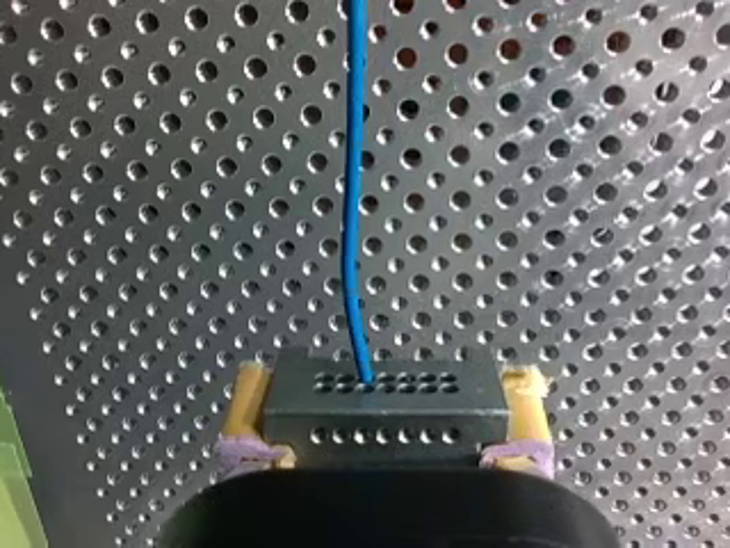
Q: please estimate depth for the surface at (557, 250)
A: 11.9 inches.
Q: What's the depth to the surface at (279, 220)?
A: 12.1 inches.
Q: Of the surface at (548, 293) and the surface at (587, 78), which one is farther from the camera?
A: The surface at (548, 293).
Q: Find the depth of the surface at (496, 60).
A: 10.6 inches.
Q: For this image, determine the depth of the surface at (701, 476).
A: 14.0 inches.
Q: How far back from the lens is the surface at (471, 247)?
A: 12.0 inches.
